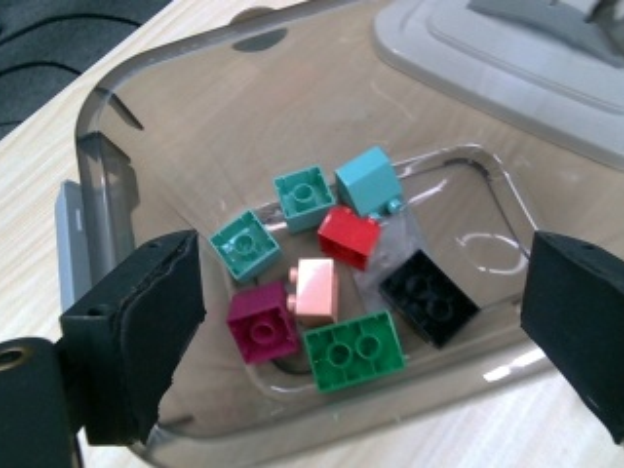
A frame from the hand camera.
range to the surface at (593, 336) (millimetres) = 75
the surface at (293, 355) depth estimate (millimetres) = 251
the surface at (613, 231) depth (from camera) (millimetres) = 262
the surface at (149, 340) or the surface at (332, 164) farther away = surface at (332, 164)
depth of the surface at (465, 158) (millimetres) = 288
